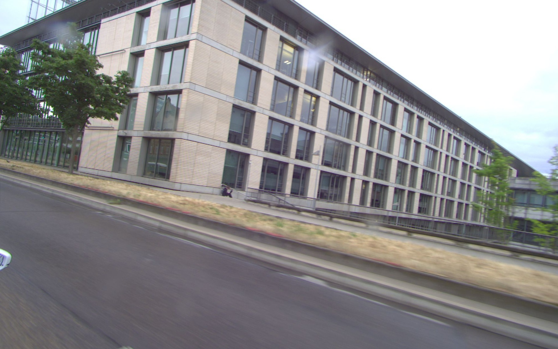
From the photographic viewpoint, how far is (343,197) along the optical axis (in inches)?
1321

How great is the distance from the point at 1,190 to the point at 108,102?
33.9 ft

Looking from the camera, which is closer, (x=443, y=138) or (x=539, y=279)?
(x=539, y=279)

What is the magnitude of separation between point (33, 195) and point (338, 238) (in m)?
10.5

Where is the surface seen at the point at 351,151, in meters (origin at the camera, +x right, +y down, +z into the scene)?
(8.33, -3.42, 33.57)

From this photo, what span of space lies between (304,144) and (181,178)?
43.7ft

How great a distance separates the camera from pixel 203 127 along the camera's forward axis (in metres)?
22.3

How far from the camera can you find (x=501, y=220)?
53.8 feet

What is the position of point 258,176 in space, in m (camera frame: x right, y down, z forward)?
(-1.97, -0.49, 25.70)

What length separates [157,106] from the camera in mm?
24248

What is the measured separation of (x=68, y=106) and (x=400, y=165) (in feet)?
134

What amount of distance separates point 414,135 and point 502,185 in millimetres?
28179

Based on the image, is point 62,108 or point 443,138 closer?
point 62,108

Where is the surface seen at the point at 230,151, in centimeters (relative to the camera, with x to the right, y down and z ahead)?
(-419, -250, 2405)

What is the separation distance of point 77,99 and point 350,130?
26.3 m

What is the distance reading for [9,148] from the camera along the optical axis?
39724 mm

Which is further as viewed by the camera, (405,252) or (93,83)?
(93,83)

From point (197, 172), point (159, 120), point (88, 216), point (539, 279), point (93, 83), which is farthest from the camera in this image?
point (159, 120)

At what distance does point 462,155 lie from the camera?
2119 inches

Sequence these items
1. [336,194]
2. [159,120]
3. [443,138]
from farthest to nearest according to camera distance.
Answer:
[443,138] > [336,194] > [159,120]

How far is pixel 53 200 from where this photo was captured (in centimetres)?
957

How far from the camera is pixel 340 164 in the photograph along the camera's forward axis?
33505 mm

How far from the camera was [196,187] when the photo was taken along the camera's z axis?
2220 cm
